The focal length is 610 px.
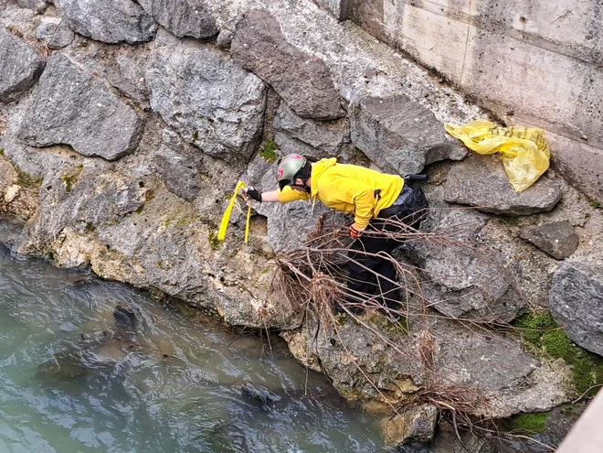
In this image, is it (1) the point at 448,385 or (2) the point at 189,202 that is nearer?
(1) the point at 448,385

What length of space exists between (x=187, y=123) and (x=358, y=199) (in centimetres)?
236

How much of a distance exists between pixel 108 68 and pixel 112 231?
1.86 metres

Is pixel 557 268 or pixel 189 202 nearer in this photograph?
pixel 557 268

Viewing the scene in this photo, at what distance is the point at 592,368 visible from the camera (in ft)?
16.3

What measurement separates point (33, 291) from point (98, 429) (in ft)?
6.19

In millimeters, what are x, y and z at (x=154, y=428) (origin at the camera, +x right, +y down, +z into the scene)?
(-1246, 1716, 5191)

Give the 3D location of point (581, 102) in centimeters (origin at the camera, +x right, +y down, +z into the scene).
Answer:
(225, -99, 492)

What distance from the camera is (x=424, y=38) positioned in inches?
221

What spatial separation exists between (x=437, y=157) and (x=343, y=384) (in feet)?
7.21

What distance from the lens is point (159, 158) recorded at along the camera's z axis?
21.7 feet

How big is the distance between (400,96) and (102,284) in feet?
11.8

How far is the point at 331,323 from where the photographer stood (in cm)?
556

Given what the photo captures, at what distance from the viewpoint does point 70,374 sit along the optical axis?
552 centimetres

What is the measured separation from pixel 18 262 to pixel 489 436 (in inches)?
201

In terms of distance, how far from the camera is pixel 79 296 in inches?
248

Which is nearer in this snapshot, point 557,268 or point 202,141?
point 557,268

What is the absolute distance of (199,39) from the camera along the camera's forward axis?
6297 millimetres

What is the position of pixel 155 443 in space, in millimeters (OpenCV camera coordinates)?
(-1214, 1804, 5090)

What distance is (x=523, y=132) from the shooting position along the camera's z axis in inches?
205

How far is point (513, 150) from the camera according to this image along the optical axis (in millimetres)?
5180
